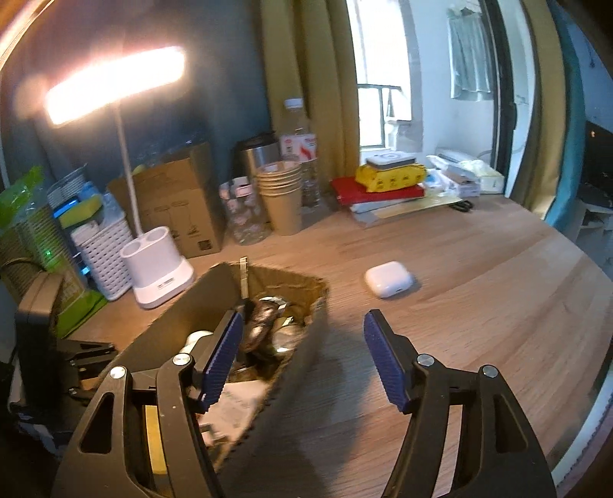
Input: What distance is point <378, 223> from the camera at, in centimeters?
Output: 39.9 cm.
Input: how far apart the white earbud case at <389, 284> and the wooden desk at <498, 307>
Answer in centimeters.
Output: 14.8 cm.
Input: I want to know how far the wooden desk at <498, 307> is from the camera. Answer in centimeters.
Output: 20.5 cm.
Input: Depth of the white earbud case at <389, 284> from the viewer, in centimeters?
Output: 25.0 cm.
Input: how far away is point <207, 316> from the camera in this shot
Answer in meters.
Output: 0.231 m.
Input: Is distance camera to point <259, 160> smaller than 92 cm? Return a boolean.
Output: True
